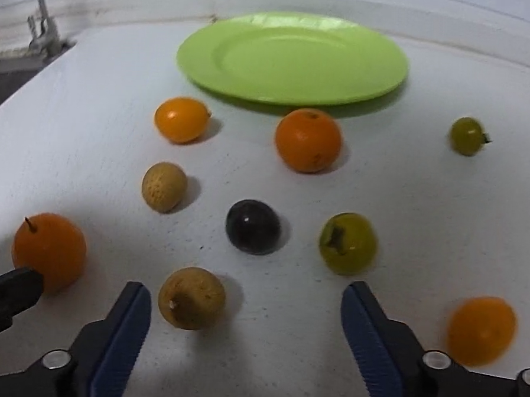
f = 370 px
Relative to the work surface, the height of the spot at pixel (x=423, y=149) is 0.0 cm.
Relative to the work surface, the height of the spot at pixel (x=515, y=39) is 3.5 cm.
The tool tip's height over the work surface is 3.6 cm.
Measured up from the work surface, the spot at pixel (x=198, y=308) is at 2.0 cm.
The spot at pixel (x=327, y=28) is 1.6 cm above the work surface.
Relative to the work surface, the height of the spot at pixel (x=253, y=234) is 1.6 cm.
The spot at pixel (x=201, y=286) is 2.4 cm above the work surface.
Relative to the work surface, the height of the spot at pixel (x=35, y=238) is 3.4 cm.
